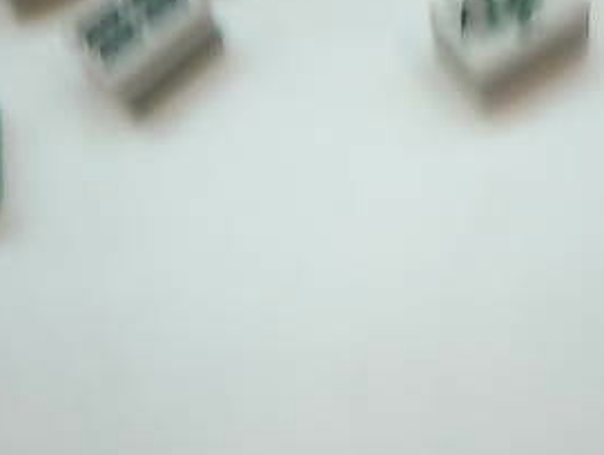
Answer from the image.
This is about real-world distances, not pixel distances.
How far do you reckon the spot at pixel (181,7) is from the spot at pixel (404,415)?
6.2 inches.
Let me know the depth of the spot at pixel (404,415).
11.5 inches.
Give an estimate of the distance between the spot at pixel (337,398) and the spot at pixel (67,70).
6.4 inches.
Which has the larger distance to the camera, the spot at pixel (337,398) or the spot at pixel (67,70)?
The spot at pixel (67,70).
